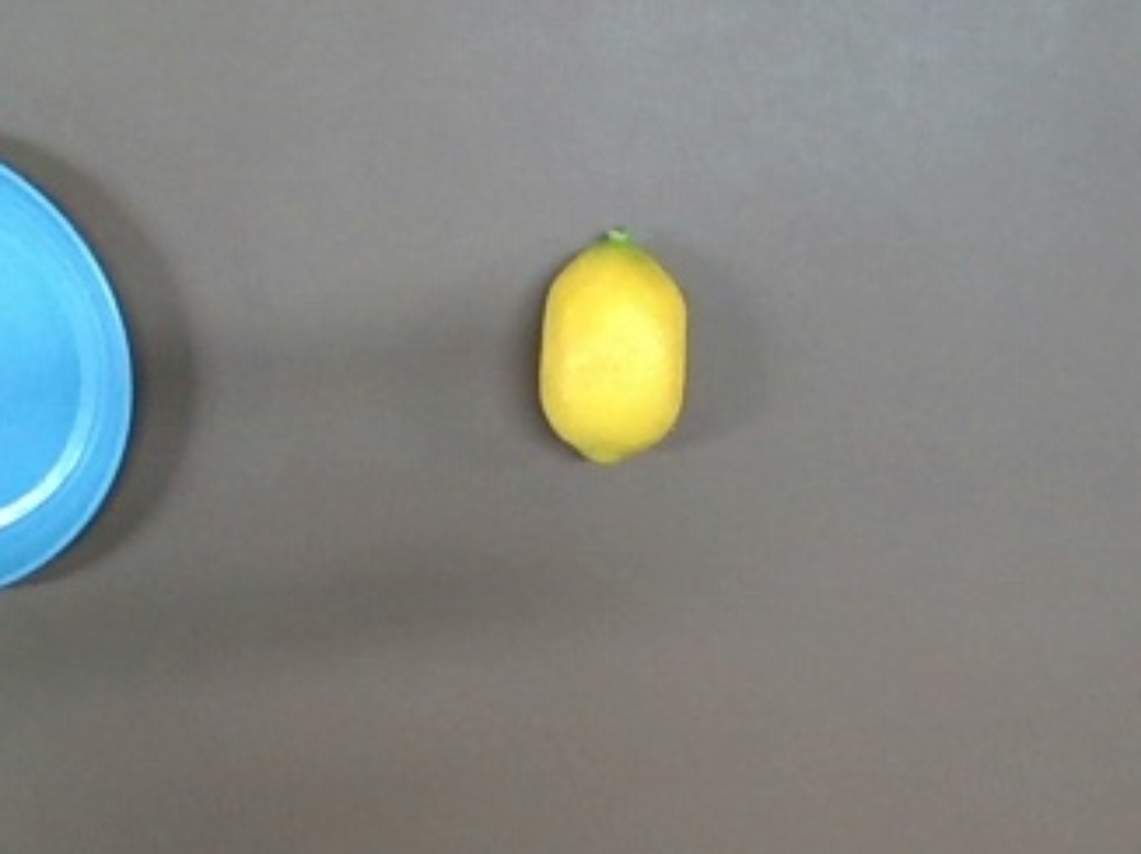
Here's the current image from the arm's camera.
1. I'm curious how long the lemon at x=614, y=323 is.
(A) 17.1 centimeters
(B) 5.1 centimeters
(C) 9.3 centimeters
C
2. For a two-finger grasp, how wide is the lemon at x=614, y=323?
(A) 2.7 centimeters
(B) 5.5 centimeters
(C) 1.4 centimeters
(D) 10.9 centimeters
B
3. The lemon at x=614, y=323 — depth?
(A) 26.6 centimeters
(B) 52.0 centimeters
B
